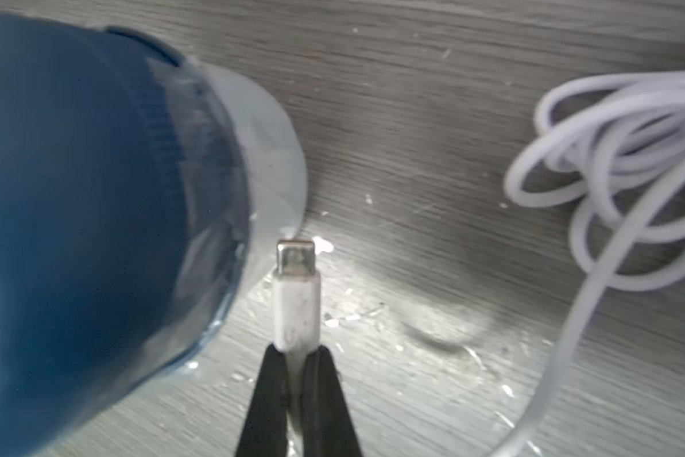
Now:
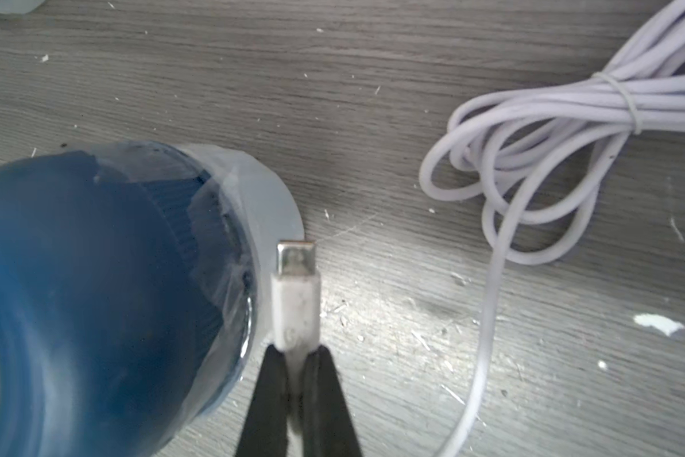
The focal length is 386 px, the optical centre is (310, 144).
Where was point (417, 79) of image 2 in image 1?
[499, 42]
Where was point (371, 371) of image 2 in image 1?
[409, 387]
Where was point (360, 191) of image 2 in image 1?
[414, 176]
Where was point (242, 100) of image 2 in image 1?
[272, 56]
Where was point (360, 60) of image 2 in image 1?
[427, 15]
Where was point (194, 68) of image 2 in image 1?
[216, 14]
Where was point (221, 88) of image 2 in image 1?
[248, 40]
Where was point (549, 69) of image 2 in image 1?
[679, 40]
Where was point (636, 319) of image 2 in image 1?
out of view
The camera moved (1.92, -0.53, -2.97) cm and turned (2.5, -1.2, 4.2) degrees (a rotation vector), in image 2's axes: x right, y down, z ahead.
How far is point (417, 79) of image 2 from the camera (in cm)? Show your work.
Same point in image 1: (499, 42)
Lens distortion: small, but non-square pixels can throw off triangulation
Depth by eye ≈ 15.6 cm
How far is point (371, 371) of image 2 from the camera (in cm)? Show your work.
Same point in image 1: (409, 387)
Lens distortion: small, but non-square pixels can throw off triangulation
Depth by eye ≈ 16.6 cm
